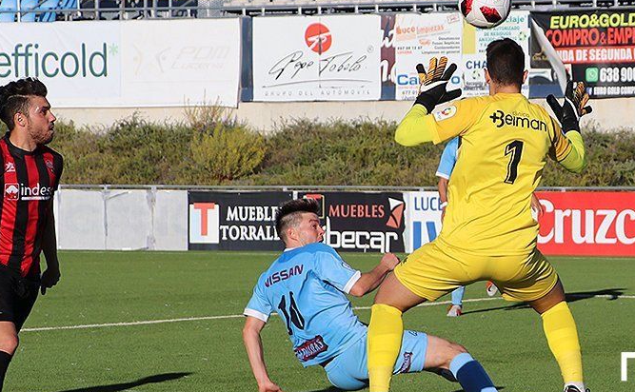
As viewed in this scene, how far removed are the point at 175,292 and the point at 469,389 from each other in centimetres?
1218

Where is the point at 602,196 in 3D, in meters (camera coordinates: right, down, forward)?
(5.99, 0.01, 26.56)

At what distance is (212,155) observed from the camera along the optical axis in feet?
122

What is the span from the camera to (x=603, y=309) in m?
15.7

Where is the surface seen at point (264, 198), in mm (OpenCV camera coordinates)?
(-1206, 54, 28531)

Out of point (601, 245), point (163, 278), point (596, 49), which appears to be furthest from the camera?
point (596, 49)

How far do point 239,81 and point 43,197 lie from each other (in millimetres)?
31318

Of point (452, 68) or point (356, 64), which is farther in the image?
point (356, 64)

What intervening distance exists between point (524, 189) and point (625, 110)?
100 ft

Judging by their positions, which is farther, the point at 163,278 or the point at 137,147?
the point at 137,147

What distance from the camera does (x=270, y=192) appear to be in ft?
92.8

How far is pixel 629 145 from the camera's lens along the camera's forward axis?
35468 mm

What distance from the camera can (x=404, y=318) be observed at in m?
14.5

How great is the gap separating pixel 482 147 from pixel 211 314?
30.0 feet

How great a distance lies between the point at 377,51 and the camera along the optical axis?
36400mm

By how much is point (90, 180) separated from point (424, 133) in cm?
3173

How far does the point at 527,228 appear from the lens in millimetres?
6791

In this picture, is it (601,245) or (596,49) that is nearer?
(601,245)

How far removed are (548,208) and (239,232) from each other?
22.9 ft

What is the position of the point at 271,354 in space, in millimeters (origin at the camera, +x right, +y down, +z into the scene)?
(-422, 1463, 11615)

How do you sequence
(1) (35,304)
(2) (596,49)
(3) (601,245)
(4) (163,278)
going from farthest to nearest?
(2) (596,49)
(3) (601,245)
(4) (163,278)
(1) (35,304)

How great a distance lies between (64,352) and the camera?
11.8m

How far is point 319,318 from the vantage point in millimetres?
7223
